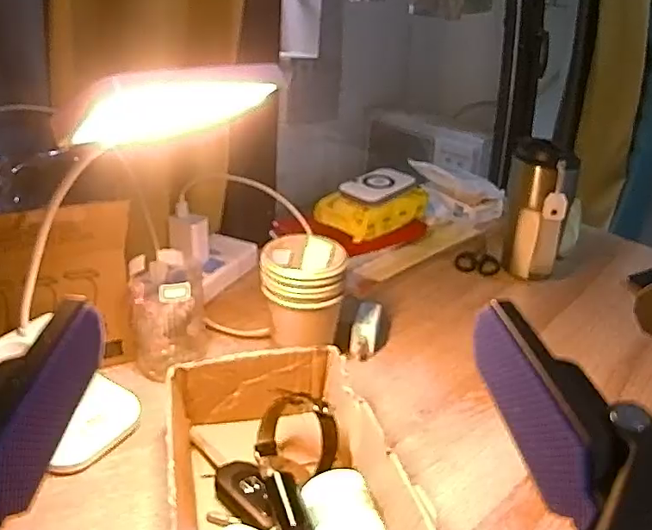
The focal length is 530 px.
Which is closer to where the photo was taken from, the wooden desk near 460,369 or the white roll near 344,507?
the white roll
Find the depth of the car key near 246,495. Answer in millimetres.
324 mm
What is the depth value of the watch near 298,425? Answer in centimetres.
41 cm
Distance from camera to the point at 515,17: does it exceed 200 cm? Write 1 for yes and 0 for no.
0
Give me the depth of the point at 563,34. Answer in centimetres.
124 cm
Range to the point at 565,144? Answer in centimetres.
127 cm
